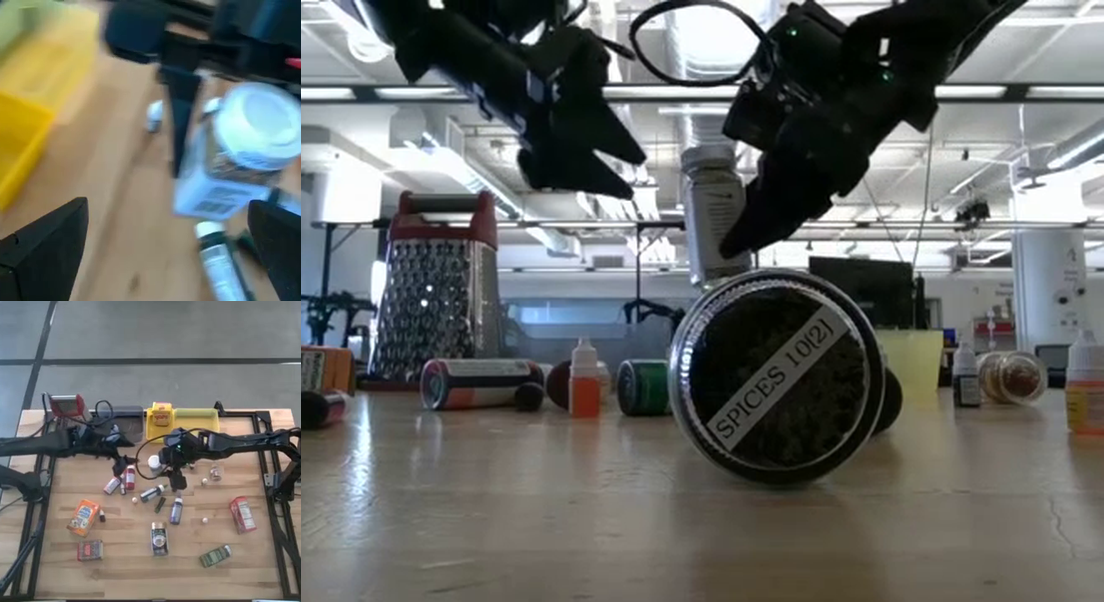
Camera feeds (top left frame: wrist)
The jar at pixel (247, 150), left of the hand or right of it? right
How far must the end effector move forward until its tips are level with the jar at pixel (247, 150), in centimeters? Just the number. 2.5
